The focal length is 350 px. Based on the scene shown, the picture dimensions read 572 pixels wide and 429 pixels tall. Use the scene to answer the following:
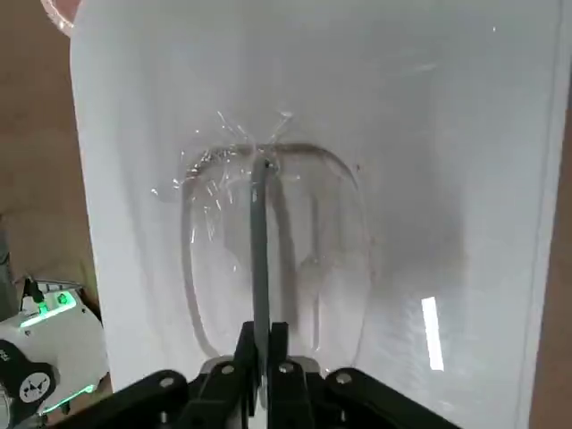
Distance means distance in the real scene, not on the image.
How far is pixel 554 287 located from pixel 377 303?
0.278 ft

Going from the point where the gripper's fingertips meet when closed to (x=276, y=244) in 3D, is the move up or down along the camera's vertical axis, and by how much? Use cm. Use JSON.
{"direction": "up", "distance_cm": 3.9}

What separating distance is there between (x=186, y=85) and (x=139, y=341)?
164mm

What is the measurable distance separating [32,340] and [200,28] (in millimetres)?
534

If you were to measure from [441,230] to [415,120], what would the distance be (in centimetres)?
5.5

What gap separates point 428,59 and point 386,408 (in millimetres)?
143

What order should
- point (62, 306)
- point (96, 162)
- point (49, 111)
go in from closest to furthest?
point (96, 162) → point (49, 111) → point (62, 306)

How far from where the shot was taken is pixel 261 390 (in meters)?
0.136

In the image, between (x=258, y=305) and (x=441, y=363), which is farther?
(x=441, y=363)

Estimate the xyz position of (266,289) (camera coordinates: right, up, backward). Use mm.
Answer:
(-10, -34, -163)

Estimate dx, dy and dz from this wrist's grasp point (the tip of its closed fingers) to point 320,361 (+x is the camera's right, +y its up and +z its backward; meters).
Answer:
(0.027, -0.027, -0.037)

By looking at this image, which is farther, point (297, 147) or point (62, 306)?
point (62, 306)

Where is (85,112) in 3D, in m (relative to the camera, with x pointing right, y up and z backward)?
(-0.118, 0.061, -0.201)

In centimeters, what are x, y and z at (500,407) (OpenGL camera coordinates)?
(11.5, -10.3, -18.5)

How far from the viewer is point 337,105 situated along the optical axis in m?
0.173

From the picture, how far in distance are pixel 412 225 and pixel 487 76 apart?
0.074 m

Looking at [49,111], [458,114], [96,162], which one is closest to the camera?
[458,114]

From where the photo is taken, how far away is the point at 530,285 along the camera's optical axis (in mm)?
166

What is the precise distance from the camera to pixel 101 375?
21.63 inches

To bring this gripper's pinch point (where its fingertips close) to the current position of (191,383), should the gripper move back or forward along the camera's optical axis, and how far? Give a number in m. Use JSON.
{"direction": "back", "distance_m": 0.047}

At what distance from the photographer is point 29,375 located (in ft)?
1.527

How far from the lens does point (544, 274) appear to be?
0.164 metres

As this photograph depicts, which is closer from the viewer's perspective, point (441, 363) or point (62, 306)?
point (441, 363)

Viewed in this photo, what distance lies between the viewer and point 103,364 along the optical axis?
0.544 m

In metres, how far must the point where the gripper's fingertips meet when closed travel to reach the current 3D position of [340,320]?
0.051

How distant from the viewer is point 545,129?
5.85 inches

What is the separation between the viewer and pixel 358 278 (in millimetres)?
185
